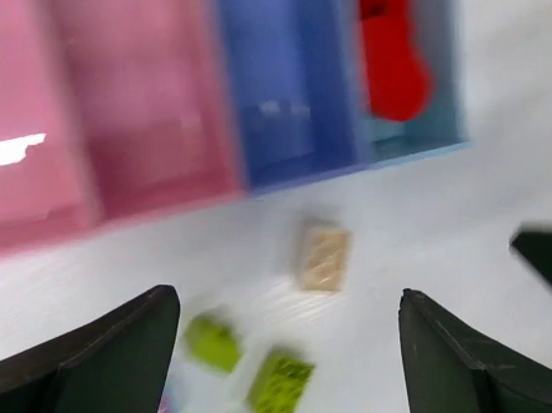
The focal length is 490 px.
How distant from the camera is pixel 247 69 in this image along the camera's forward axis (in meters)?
0.318

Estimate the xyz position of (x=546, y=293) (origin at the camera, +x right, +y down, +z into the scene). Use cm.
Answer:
(26.0, 8.4, 45.1)

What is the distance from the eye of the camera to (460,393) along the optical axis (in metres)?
0.083

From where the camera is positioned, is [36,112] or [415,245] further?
[415,245]

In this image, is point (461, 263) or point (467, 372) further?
point (461, 263)

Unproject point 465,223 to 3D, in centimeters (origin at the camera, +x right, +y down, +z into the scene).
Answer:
(15.9, 1.5, 40.3)

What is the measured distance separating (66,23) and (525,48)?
0.340m

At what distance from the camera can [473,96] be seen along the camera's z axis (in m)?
0.387

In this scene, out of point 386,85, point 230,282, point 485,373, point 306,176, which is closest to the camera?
point 485,373

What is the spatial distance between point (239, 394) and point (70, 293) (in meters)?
0.138

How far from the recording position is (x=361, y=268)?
372 mm

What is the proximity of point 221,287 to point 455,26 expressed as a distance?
22.0cm

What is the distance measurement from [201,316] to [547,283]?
217 millimetres

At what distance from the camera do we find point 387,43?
0.927 feet

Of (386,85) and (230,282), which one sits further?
(230,282)

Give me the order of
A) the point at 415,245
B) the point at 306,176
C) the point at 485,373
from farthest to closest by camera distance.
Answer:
the point at 415,245
the point at 306,176
the point at 485,373

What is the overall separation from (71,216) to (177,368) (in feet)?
0.424

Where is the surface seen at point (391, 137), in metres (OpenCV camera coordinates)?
(0.085, -0.050, 0.361)

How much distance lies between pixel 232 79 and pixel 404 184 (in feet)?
0.499

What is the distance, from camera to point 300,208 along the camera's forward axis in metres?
0.347

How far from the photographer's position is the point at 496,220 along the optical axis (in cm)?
41.5

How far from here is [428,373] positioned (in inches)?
4.13

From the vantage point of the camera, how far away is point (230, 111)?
318 millimetres
